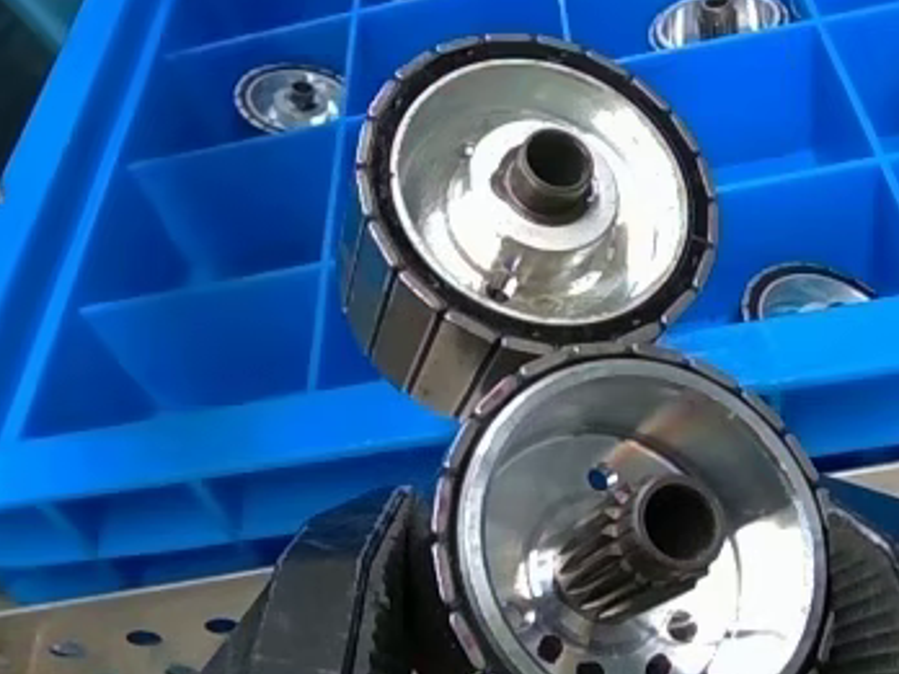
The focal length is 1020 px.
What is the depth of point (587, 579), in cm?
8.1
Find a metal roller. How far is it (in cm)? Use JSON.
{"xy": [533, 213], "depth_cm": 9.3}
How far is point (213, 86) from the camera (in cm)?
28.8
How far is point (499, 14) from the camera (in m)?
0.275
